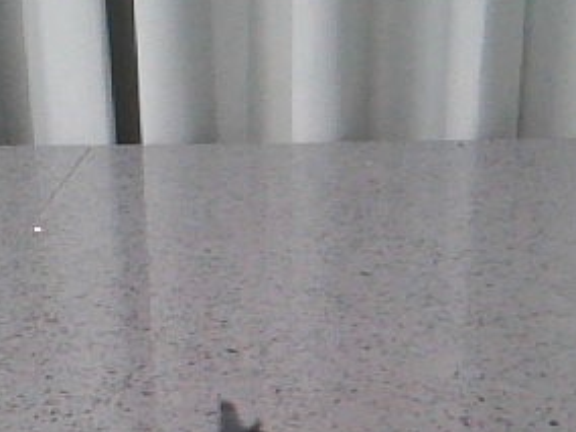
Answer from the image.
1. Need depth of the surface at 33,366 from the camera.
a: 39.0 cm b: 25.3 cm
a
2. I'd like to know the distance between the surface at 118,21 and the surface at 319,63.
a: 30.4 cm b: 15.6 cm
b
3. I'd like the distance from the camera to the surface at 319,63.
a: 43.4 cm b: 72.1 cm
b
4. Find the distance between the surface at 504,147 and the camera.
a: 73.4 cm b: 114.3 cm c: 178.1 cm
a
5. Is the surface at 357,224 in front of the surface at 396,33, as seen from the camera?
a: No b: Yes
b
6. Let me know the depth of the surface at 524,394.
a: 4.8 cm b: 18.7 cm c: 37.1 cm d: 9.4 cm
c
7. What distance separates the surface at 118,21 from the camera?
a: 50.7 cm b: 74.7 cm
b
